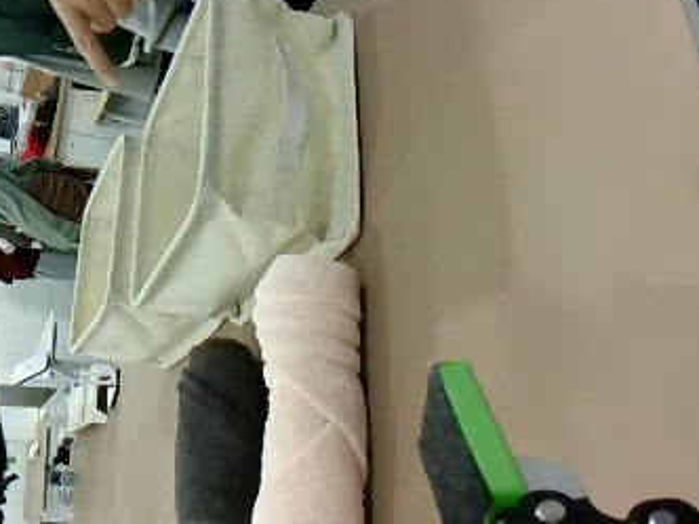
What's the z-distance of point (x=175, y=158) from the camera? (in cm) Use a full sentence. Looking through the camera, point (x=175, y=158) is about 74.7cm away.
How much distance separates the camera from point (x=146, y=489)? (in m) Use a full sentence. Seen from the camera, point (x=146, y=489) lies at a depth of 1.048m.
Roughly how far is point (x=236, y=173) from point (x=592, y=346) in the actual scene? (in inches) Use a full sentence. From point (x=236, y=173) to point (x=592, y=346) it is 11.4in.
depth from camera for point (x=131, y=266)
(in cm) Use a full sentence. Point (x=131, y=266) is at a depth of 77.4cm.
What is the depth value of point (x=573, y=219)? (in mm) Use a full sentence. In this image, the depth of point (x=573, y=219) is roughly 384mm.
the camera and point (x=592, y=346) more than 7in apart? yep
